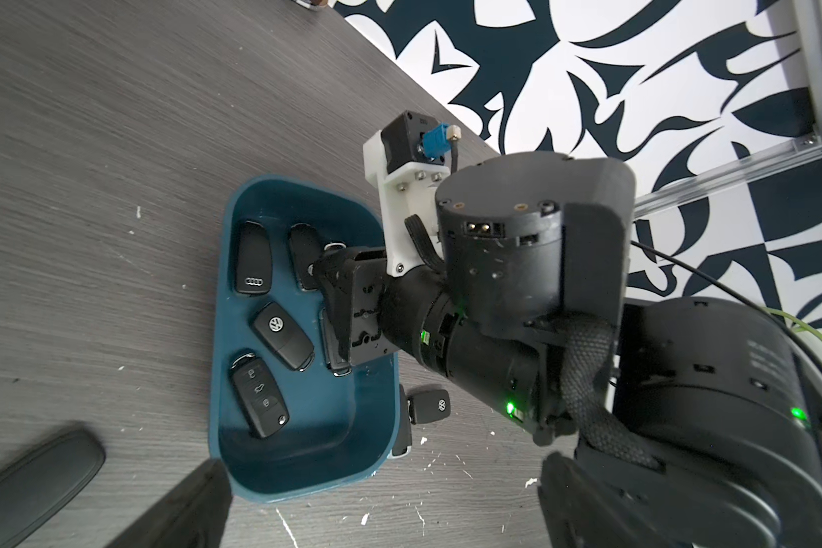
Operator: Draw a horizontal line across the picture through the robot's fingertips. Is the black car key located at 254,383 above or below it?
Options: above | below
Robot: above
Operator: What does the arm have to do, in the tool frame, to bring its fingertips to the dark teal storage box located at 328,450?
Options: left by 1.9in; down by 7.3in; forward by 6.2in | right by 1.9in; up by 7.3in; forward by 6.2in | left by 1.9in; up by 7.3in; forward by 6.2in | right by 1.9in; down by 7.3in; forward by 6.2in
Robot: left by 1.9in; down by 7.3in; forward by 6.2in
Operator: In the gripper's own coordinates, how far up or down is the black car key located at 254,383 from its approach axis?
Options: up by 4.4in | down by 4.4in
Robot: down by 4.4in
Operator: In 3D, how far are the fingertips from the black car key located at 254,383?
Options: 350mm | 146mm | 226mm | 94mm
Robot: 226mm
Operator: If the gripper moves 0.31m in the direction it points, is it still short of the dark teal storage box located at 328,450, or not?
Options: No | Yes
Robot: No
